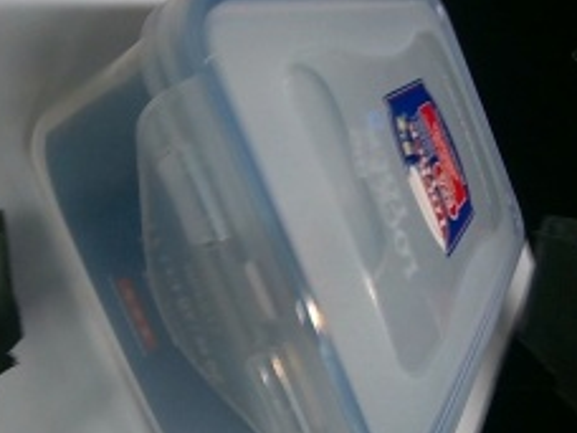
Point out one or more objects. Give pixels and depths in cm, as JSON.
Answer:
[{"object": "container", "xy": [277, 282], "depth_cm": 9.2}]

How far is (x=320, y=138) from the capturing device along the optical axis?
0.129 meters

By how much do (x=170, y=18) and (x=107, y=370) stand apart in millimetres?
93

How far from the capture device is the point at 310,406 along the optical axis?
0.113 metres

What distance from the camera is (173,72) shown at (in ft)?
0.320

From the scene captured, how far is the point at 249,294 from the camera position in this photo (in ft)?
0.308

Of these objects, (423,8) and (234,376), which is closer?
(234,376)

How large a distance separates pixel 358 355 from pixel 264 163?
0.048 m

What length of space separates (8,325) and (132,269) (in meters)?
0.044

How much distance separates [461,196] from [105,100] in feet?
0.466

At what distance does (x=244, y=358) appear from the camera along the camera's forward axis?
0.102 metres

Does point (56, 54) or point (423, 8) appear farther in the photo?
point (423, 8)

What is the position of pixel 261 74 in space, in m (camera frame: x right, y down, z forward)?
(-0.006, -0.030, 0.116)

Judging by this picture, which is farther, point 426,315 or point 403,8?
point 403,8

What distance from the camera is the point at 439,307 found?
0.162m

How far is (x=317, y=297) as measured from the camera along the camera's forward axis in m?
0.097

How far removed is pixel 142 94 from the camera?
9.5 cm

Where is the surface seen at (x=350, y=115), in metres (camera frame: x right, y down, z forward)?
(0.014, -0.025, 0.136)
